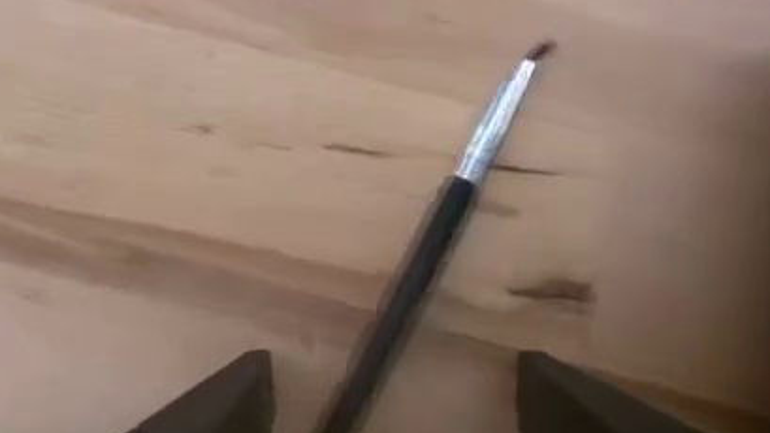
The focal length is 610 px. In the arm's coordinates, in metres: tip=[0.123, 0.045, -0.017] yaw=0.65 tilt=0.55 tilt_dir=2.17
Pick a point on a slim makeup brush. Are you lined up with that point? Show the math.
Slim makeup brush: at (390, 328)
Going straight down, the gripper lands at: (395, 378)
Gap right in the picture ≈ -0.001 m
Gap up in the picture ≈ 0.008 m
Picture right, in the arm's axes = (cos(yaw), sin(yaw)) = (cos(0.65), sin(0.65)) = (0.796, 0.605)
Picture up, in the arm's axes = (-sin(yaw), cos(yaw)) = (-0.605, 0.796)
Move = gap right · picture right + gap up · picture up = -0.001 · (0.796, 0.605) + 0.008 · (-0.605, 0.796) = (-0.006, 0.006) m
Goal = tip + move = (0.123, 0.045) + (-0.006, 0.006) = (0.117, 0.051) m
Length of the move = √((-0.006)² + 0.006²) = 0.008 m
Lined up (within 0.02 m)? 0.008 < 0.02, so yes
